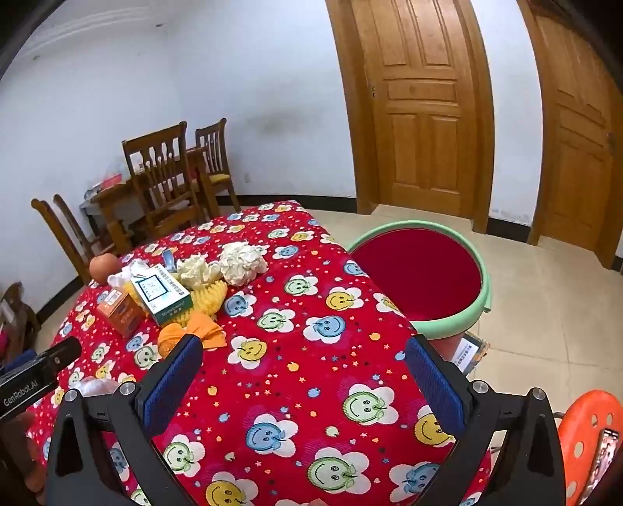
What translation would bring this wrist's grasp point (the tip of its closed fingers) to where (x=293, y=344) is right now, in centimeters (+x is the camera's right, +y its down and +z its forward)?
(-1.2, 3.2, 7.7)

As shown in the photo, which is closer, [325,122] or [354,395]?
[354,395]

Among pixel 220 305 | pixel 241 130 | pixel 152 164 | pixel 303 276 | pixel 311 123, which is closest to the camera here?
pixel 220 305

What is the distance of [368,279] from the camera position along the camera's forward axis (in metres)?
0.27

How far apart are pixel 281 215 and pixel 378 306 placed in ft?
1.03

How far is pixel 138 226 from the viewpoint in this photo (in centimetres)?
122.6

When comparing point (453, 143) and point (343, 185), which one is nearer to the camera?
point (453, 143)

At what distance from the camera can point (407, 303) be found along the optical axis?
0.50 m

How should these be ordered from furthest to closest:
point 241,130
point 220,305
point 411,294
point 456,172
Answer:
point 241,130
point 456,172
point 411,294
point 220,305

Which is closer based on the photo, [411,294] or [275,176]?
[411,294]

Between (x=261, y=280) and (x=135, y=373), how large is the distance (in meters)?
0.19

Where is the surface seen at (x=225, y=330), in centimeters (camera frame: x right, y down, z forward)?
(-8.3, 6.6, 23.4)

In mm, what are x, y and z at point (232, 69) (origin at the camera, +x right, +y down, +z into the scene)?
(-661, -1775, 1545)

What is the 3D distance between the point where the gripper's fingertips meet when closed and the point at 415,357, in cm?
5.9

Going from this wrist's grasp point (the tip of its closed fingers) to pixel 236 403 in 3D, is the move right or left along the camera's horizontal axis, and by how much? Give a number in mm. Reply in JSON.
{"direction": "left", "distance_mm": 56}

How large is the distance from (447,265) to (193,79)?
111.67 inches

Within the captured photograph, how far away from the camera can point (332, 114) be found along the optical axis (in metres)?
1.44

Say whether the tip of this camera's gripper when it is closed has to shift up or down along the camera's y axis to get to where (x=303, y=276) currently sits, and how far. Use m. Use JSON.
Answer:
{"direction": "up", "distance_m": 0.025}

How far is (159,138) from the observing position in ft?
3.14

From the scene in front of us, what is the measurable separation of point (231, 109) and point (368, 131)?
127.3 cm

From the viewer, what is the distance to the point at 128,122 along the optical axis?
166.8 centimetres

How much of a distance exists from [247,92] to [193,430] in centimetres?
225.3

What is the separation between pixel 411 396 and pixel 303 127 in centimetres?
187.4

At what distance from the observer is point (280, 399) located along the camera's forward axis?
0.16m

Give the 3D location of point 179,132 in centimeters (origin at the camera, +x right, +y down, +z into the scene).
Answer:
(-70.4, -75.1, 105.7)

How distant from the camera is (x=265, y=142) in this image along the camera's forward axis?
73.41 inches

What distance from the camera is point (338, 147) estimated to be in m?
1.58
